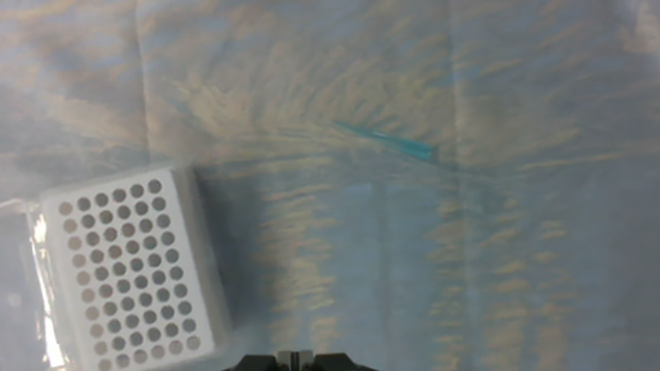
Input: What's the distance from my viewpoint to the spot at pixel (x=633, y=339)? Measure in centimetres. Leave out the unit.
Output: 43.8
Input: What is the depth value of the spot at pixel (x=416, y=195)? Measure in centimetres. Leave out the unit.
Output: 43.2
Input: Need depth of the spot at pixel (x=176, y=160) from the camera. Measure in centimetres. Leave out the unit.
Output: 42.4
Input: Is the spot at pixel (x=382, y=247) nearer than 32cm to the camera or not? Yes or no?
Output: No
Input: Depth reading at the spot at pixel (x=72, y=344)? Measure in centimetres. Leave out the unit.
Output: 42.0
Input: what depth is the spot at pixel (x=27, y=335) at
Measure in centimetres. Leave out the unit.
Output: 41.9
